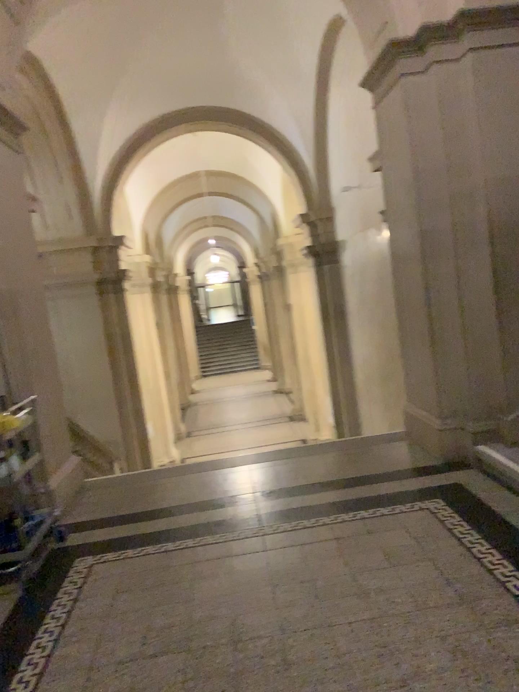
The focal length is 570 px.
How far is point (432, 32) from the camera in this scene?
387cm

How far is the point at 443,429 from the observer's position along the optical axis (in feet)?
14.3

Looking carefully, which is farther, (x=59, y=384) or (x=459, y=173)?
(x=59, y=384)

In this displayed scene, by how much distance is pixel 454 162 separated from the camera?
3947 millimetres

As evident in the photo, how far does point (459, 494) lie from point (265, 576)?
4.64 feet

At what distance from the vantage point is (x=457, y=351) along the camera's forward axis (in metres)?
4.15

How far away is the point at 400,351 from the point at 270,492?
161 centimetres

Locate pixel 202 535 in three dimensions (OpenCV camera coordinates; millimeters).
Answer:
(-357, 1180, 3547)

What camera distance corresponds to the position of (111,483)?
480 cm

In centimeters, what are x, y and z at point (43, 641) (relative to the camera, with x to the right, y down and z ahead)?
(-100, 136, 264)

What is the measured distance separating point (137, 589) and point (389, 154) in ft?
11.3

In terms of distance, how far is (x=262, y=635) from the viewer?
244 centimetres

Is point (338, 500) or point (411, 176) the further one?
point (411, 176)

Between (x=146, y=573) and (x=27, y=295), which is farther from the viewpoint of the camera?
(x=27, y=295)

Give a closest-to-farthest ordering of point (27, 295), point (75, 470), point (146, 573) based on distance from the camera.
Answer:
point (146, 573) < point (27, 295) < point (75, 470)

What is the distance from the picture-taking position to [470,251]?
3.94 metres

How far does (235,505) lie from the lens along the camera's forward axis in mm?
3965

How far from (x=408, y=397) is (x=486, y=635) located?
2.67 m

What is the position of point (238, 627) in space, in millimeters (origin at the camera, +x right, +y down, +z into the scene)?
(-99, 1242, 2521)

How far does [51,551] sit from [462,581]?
8.06 feet

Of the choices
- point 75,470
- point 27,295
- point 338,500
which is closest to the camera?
point 338,500

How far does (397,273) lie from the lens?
4492 mm

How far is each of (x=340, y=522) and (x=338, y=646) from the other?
1.19 m
